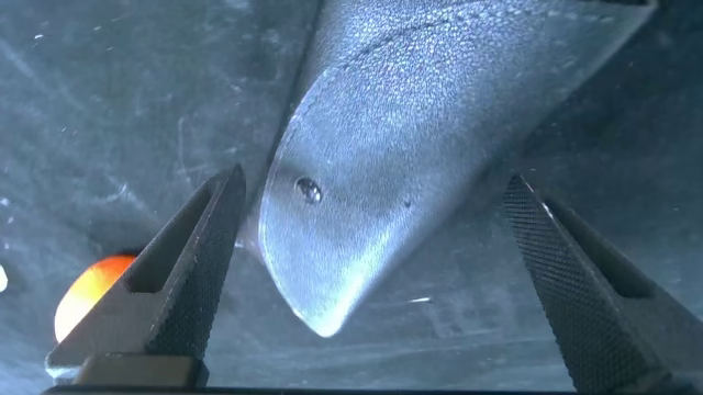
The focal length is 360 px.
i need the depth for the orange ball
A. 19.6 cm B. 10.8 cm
A. 19.6 cm
